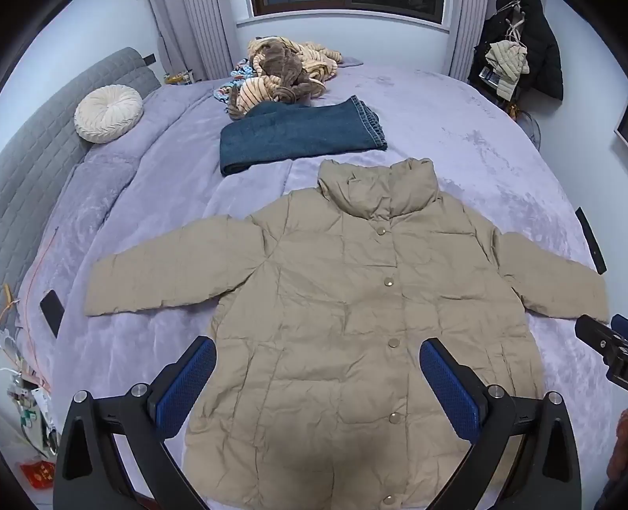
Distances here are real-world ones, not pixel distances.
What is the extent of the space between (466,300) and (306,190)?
1.157 feet

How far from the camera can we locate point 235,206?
0.489 metres

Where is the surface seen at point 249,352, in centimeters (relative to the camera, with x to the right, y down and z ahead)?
(-9.2, 13.8, 31.6)

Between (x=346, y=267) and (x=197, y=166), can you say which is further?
(x=197, y=166)

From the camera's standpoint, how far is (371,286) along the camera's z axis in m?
0.357

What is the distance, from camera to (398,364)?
0.284 m

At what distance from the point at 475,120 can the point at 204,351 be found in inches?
42.03

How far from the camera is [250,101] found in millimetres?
632

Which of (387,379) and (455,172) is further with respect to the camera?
(455,172)

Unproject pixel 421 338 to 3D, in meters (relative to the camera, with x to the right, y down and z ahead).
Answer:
(0.153, 0.117, 0.307)

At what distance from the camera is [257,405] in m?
0.278

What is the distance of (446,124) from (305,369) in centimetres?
85.4

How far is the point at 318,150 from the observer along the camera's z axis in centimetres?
56.8

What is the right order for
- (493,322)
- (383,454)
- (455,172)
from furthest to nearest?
1. (455,172)
2. (493,322)
3. (383,454)

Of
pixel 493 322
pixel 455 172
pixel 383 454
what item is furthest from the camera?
pixel 455 172

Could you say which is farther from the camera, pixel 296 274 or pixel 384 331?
pixel 296 274

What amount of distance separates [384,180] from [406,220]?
90 millimetres

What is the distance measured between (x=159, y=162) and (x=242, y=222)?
43.3 cm

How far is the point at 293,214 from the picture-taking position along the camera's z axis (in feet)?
1.431

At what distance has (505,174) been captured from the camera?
1.738 ft

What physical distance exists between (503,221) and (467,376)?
0.542 metres

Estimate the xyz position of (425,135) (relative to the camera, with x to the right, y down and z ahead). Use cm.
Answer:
(33.4, -36.9, 62.2)

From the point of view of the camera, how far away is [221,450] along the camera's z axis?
238 millimetres
